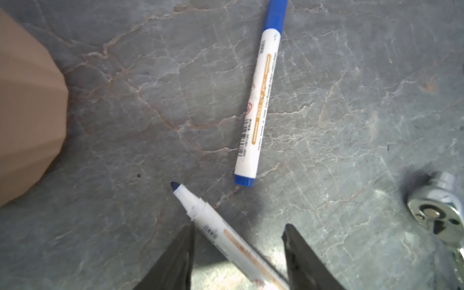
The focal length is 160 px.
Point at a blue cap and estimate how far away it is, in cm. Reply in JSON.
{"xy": [276, 15], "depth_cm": 11.8}
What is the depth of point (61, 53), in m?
0.10
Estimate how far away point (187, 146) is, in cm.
11.0
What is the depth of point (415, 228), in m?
0.14
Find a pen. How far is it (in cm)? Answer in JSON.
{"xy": [216, 230], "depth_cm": 9.9}
